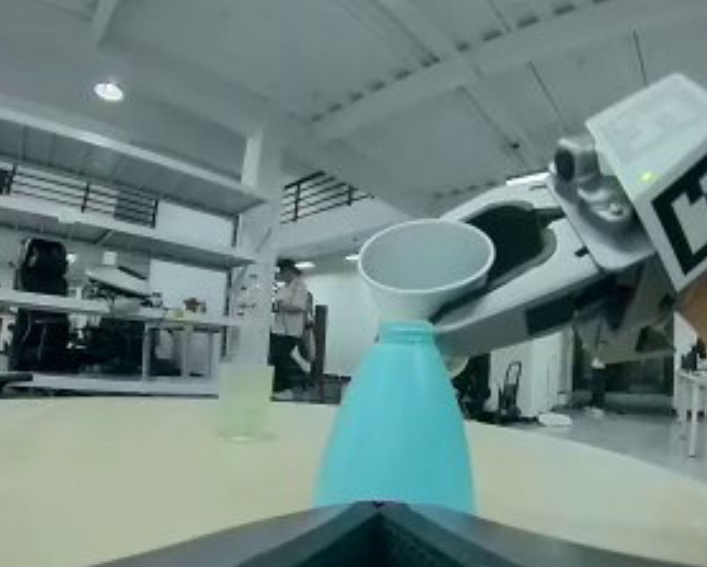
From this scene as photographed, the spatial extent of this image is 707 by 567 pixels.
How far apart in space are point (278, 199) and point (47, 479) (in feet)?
9.004

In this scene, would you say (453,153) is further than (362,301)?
No

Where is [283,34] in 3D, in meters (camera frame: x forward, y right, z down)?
(2.388, -0.477, -1.700)

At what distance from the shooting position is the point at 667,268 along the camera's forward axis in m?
0.156

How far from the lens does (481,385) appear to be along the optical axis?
4485mm

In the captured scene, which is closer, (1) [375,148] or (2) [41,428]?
(2) [41,428]

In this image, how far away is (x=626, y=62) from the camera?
212.5 cm

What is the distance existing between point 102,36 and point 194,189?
1.331 m

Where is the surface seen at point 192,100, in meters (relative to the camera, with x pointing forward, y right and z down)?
(2.712, -1.225, -1.410)

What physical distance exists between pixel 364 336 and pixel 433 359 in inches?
212.33

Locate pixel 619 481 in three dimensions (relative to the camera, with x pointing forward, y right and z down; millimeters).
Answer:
(320, 279, 204)

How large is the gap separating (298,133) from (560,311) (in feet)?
11.671

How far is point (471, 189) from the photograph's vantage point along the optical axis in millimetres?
4502

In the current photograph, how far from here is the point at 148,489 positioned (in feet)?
0.899

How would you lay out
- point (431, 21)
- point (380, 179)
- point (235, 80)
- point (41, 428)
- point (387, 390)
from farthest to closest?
point (380, 179), point (235, 80), point (431, 21), point (41, 428), point (387, 390)

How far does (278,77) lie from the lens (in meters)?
2.853

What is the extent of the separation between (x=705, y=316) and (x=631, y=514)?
0.584 feet

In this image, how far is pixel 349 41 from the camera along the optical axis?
2435 millimetres

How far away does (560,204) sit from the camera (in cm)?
21.4

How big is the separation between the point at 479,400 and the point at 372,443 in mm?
4785

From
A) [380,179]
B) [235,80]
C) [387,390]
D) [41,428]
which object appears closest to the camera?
[387,390]

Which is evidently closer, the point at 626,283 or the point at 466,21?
the point at 626,283

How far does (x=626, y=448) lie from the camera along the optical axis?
317.8cm
